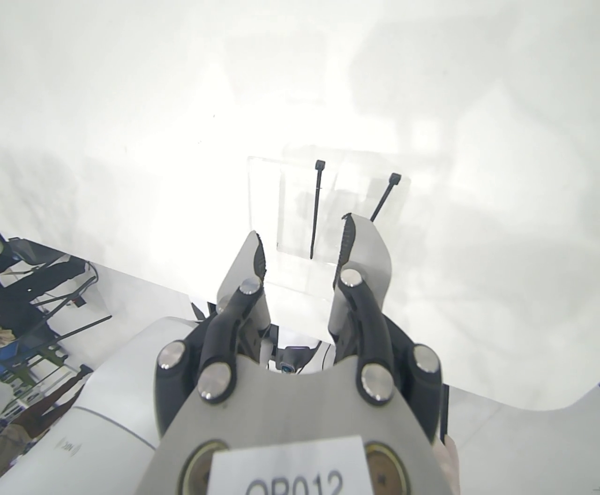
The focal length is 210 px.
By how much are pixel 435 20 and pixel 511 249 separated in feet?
0.463

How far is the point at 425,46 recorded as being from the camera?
0.112 m

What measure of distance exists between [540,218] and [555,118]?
0.055m

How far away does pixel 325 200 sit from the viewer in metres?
0.167

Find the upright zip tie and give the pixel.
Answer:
(315, 212)

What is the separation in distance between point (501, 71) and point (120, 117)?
0.976ft

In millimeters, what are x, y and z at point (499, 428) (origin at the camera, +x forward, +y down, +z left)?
(1000, 944, -895)

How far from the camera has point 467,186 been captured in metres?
0.132

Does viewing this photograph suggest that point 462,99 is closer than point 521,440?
Yes

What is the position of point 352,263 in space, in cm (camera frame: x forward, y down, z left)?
(9.3, 1.4, -1.7)

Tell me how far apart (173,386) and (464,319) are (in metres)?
0.195

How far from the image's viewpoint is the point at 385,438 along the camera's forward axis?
50 millimetres

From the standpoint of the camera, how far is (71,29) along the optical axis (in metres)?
0.174

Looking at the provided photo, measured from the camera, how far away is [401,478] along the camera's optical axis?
0.148 feet

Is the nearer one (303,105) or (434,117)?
(434,117)

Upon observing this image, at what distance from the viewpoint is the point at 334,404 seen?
0.181 ft

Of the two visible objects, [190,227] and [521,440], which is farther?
[521,440]

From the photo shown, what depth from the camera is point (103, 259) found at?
0.325 meters

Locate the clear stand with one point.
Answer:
[263,202]
